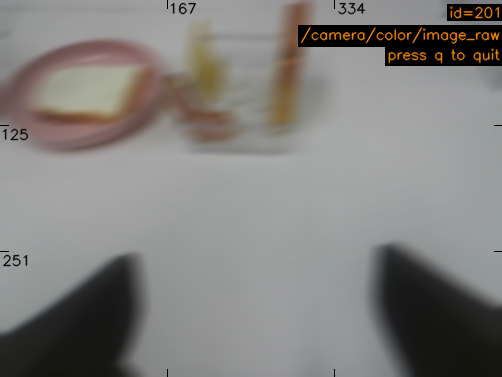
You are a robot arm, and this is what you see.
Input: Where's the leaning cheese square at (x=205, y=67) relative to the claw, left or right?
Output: left
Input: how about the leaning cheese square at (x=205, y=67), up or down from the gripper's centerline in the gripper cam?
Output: up
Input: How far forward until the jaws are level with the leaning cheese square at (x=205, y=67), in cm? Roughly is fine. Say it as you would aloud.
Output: forty-four centimetres
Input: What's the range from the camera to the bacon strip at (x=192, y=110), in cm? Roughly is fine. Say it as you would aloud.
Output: forty-five centimetres
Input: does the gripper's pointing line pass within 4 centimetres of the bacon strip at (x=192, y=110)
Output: nope
